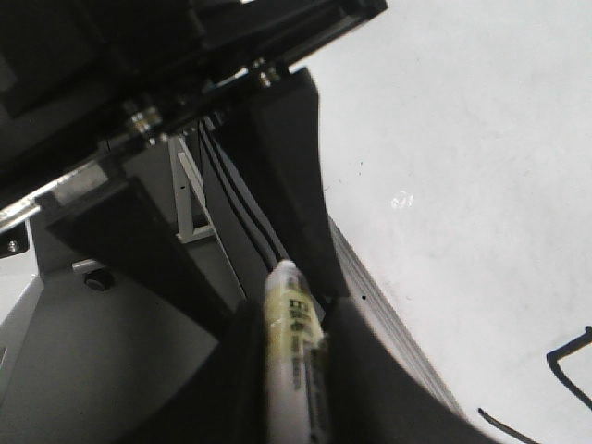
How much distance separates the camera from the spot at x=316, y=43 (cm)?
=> 14.1
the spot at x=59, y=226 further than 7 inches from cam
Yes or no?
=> no
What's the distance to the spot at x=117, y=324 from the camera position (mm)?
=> 1247
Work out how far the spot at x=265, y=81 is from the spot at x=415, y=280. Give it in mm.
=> 189
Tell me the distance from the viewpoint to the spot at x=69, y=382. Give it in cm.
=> 114.3
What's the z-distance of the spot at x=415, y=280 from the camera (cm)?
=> 27.3
